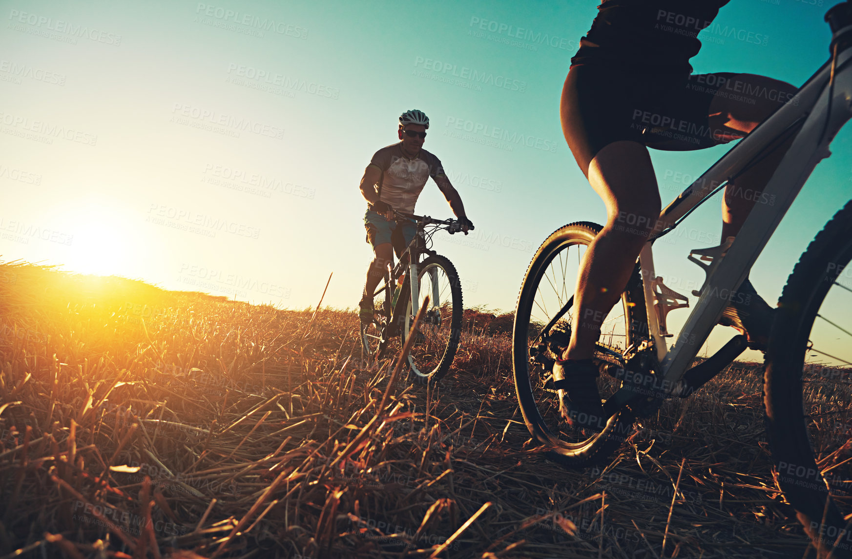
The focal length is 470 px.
required jaw opening for the black cycling shoe at pixel (579, 394):
0.099 m
closer one (the black cycling shoe at pixel (579, 394), the bicycle frame at pixel (414, 268)):
The black cycling shoe
closest between the man riding bicycle at pixel (401, 197) and the bicycle crank arm at pixel (663, 388):
The bicycle crank arm
